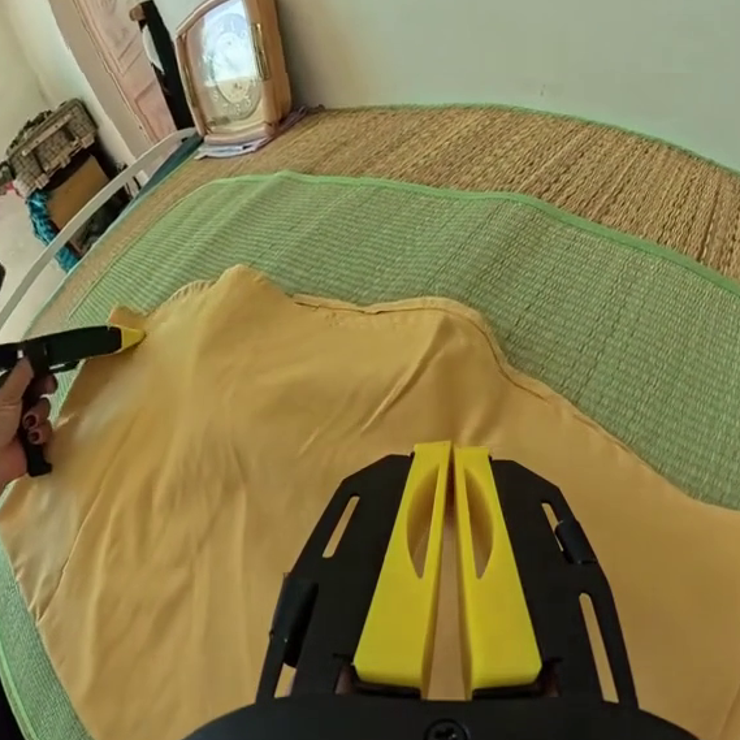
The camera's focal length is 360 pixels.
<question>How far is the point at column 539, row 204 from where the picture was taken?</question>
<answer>Roughly 29.6 centimetres</answer>
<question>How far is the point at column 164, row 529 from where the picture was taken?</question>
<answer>Roughly 21.0 centimetres</answer>
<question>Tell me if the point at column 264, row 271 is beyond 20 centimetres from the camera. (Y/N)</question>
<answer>Y</answer>
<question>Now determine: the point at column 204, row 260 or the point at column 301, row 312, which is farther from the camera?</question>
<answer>The point at column 204, row 260</answer>
